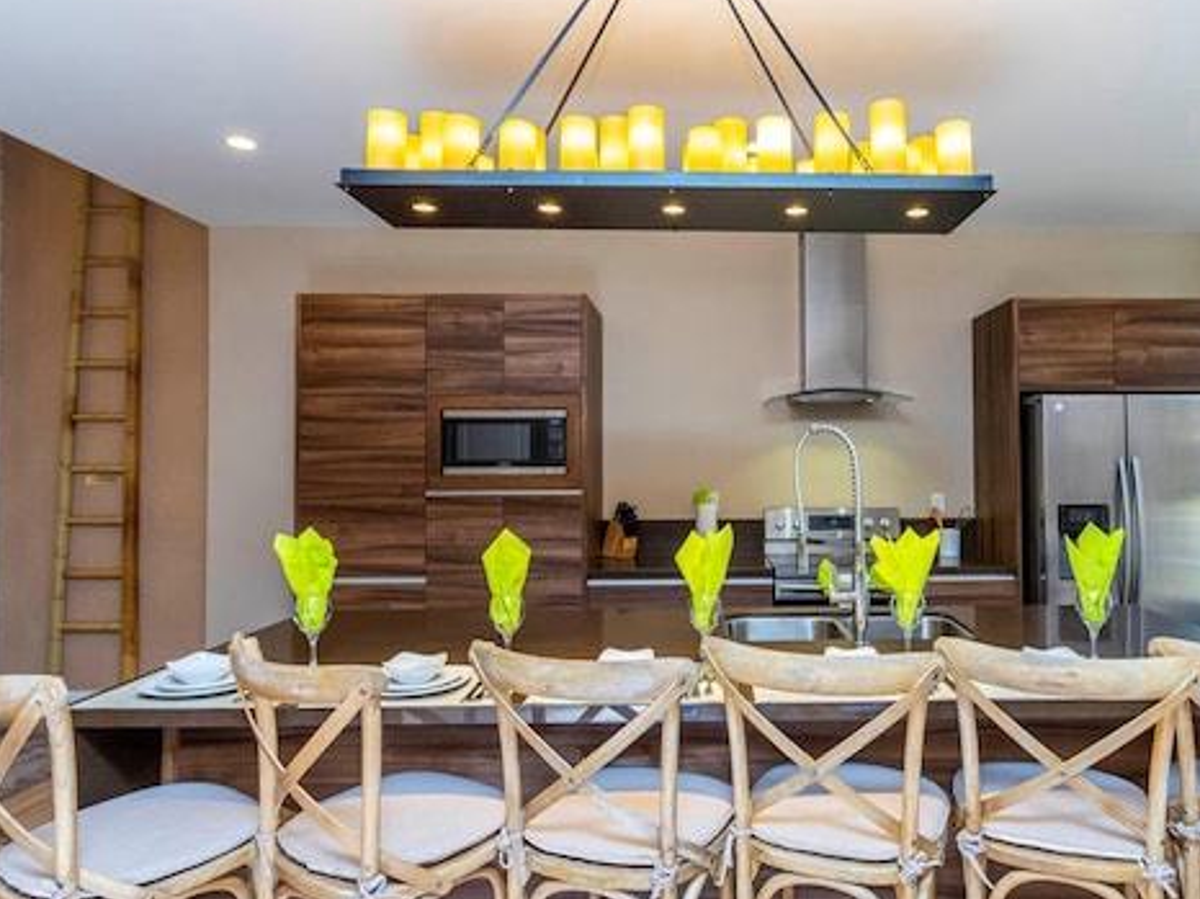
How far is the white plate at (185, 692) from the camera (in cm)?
175.8
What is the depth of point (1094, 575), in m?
2.018
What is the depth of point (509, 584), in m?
1.999
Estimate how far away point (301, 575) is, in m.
1.891
